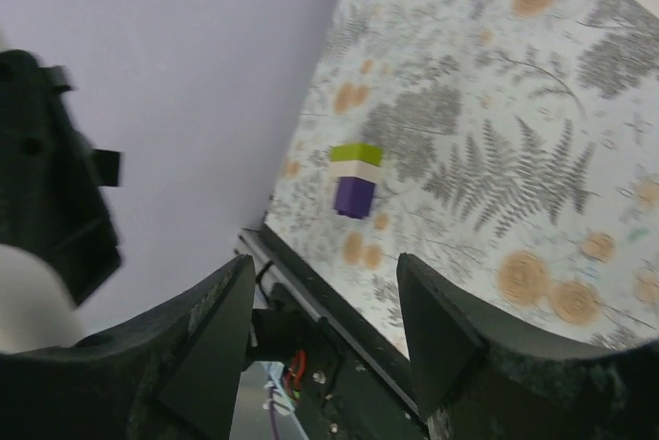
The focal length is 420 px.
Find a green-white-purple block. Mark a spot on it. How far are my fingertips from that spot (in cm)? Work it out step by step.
Where the fingertips would meet: at (325, 264), depth ~ 14.9 cm
Green-white-purple block: at (357, 180), depth ~ 46.2 cm
Ahead = object depth - fingertip depth = 46.2 - 14.9 = 31.3 cm
Right of the fingertips ~ 3.3 cm
Down from the fingertips ~ -5.4 cm
Total distance = sqrt(ahead**2 + right**2 + down**2) = sqrt(31.3**2 + 3.3**2 + (-5.4)**2) = 31.9 cm
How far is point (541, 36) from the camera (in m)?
0.335
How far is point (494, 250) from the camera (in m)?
0.331
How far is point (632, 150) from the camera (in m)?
0.261
